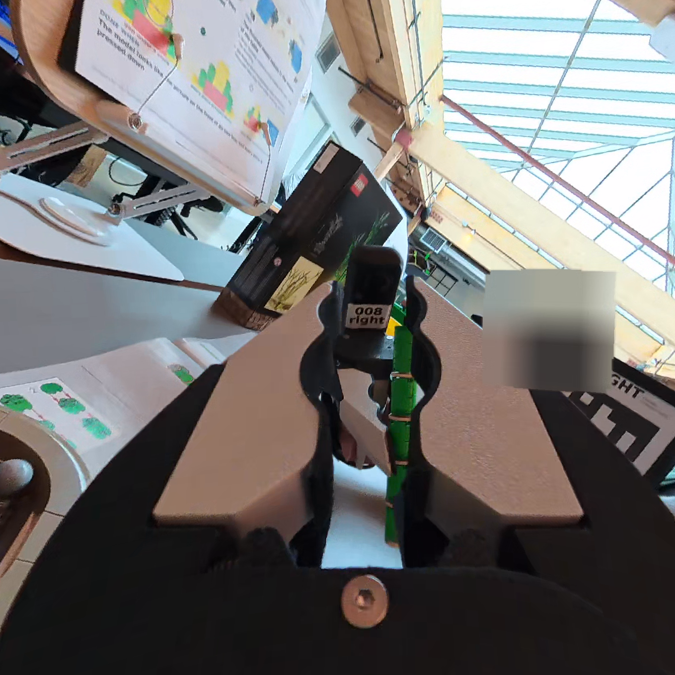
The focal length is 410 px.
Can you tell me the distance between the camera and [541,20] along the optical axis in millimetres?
4367

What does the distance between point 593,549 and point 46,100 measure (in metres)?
2.097

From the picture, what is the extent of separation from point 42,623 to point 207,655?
24 millimetres

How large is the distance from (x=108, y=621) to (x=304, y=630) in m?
0.026

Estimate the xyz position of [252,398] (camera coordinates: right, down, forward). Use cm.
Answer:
(-1.7, 1.3, 8.8)

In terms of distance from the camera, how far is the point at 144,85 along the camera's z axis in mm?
330

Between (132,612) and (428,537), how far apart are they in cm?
22.5

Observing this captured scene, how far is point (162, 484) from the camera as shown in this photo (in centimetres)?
7.3

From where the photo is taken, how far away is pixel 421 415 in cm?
8.0

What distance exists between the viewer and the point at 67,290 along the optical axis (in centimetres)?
34.7

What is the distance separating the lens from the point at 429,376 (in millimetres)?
96

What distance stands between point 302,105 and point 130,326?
0.383 m

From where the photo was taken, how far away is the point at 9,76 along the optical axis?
1492 mm

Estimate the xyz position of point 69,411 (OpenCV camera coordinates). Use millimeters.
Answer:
(-145, 40, 242)

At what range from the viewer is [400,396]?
0.245 m

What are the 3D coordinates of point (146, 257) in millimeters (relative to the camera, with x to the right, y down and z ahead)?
(-227, -99, 516)

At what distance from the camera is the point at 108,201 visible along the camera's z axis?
3020mm
